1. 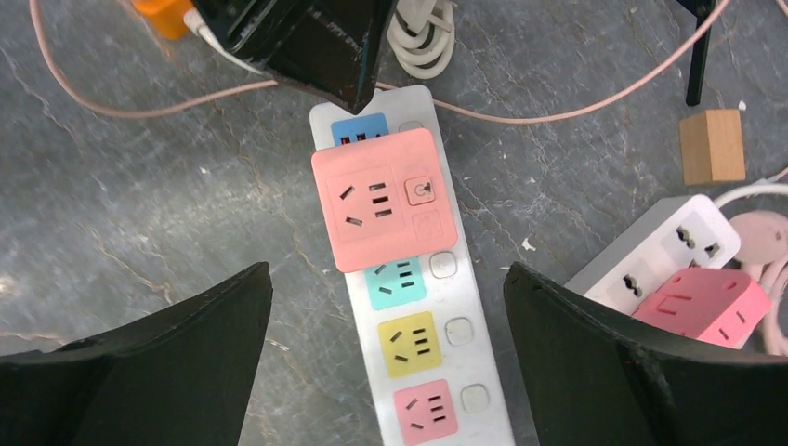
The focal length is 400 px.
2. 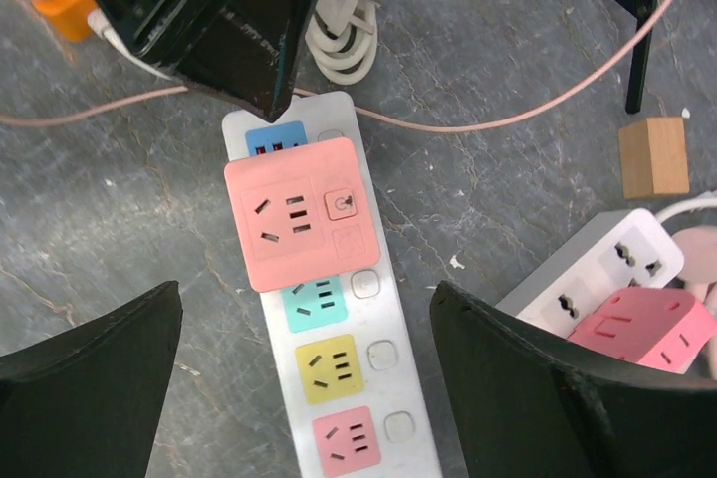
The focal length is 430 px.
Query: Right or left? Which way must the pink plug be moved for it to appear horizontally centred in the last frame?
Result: left
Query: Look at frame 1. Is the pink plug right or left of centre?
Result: right
